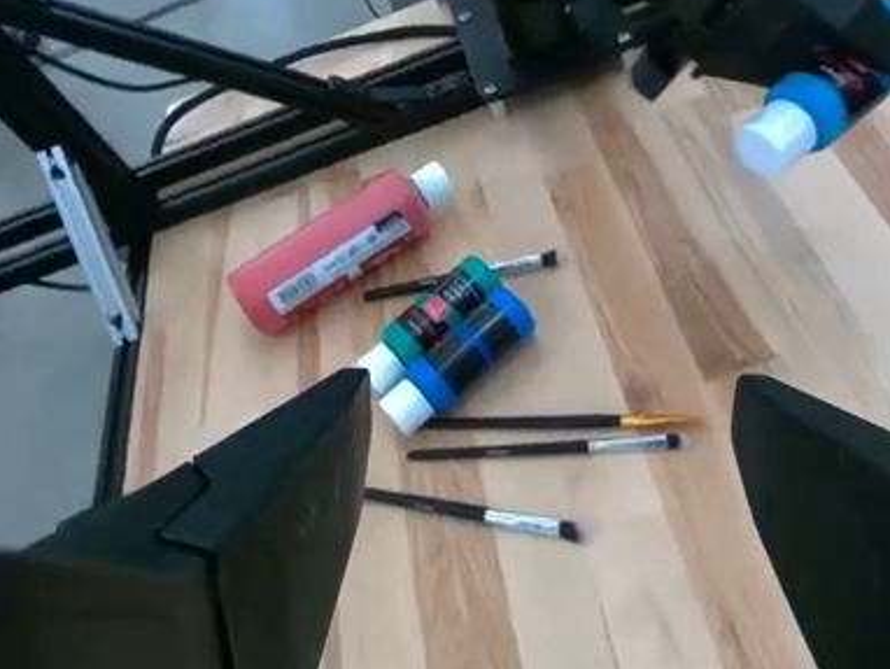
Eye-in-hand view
Give your best guess for how wide the pale round cap located at <779, 134> is. In centimetres, please. Leave out the unit. Answer: 3.2
What depth would a depth sensor at the camera report for the small blue bottle located at <821, 99>? In centimetres, please. Leave out the unit. Answer: 30.9
